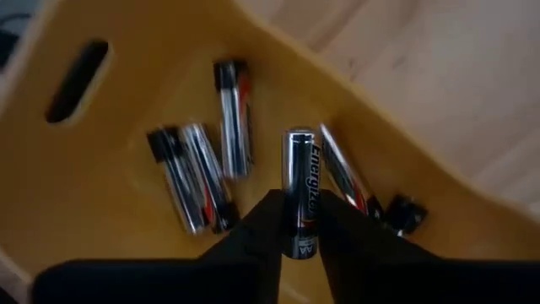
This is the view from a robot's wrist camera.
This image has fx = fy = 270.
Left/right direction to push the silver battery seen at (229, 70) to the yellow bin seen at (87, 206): left.
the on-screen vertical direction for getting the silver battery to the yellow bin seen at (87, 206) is down
